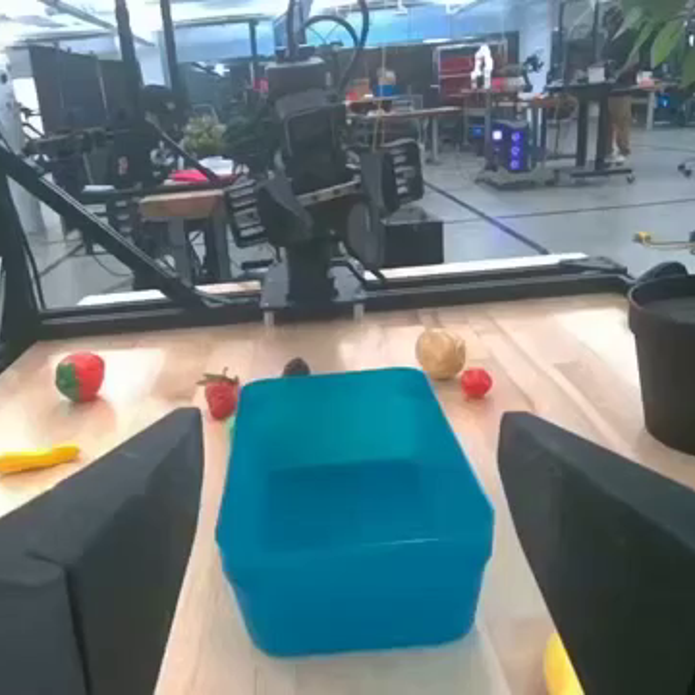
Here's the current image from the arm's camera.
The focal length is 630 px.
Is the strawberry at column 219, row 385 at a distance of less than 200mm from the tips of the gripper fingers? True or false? False.
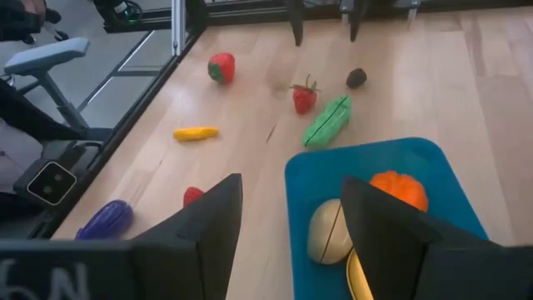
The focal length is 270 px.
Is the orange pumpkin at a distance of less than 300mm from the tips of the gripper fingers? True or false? True.
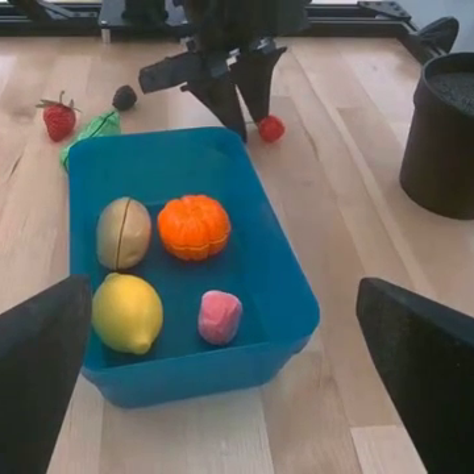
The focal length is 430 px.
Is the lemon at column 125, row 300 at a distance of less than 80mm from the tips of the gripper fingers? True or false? False.
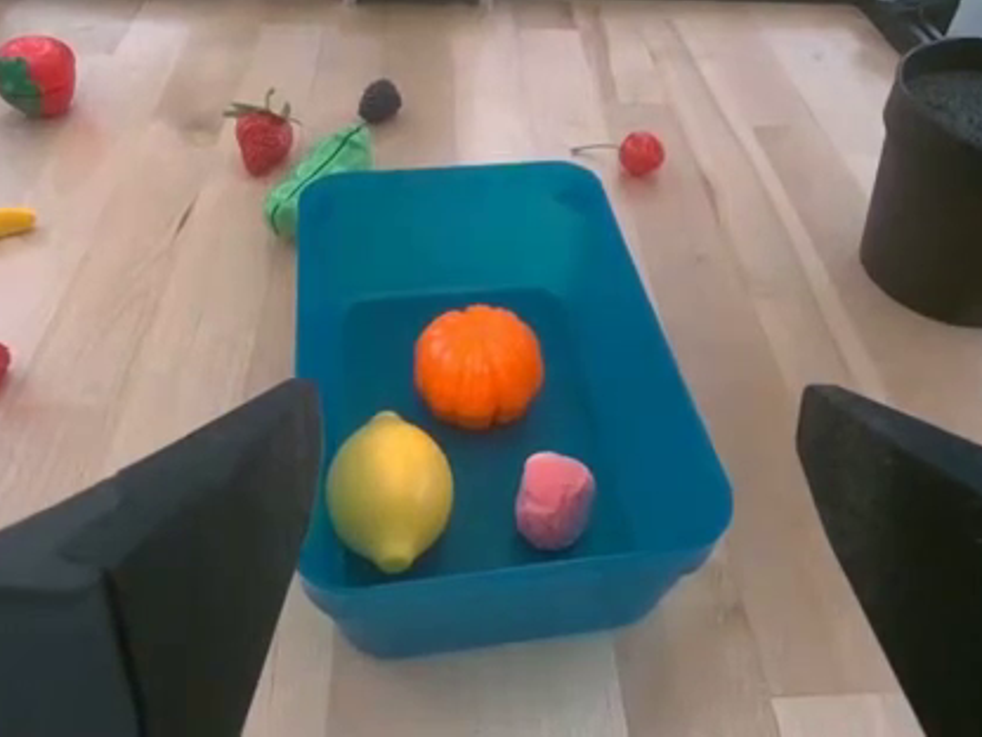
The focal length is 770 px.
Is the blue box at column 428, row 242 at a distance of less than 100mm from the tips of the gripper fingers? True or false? False.
